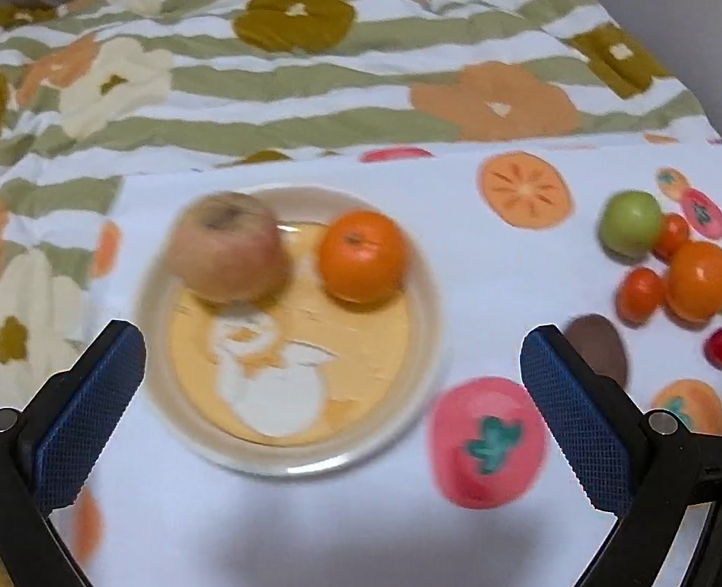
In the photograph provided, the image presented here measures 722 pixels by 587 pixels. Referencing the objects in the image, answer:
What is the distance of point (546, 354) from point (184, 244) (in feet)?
0.701

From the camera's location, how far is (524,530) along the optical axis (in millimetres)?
230

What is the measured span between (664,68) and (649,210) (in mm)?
674

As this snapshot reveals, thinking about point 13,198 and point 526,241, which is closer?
point 526,241

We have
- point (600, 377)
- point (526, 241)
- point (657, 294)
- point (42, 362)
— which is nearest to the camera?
point (600, 377)

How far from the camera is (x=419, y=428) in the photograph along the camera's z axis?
0.868 ft

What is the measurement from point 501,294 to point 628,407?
234mm

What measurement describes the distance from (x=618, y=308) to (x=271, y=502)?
270 mm

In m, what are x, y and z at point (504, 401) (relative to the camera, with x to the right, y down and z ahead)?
(0.090, 0.072, 0.271)

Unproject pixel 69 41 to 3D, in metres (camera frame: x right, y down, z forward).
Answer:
(-0.724, -0.583, 0.798)

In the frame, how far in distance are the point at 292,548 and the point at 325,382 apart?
4.18 inches

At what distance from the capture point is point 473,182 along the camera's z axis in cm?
35.8

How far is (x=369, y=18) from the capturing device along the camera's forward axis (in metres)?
0.724

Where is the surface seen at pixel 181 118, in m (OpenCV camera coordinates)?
(-0.301, -0.283, 0.663)

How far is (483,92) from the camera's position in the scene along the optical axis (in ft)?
2.237

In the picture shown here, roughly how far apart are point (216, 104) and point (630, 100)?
76.5cm

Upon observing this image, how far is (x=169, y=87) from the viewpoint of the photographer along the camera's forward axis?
67.3 centimetres

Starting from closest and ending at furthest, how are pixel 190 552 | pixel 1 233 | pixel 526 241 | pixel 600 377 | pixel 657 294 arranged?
pixel 600 377
pixel 190 552
pixel 657 294
pixel 526 241
pixel 1 233

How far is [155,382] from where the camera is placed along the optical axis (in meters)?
0.248

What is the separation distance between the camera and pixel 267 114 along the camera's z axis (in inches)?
26.76

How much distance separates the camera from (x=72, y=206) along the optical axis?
1.934 feet

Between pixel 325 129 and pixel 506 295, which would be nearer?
pixel 506 295
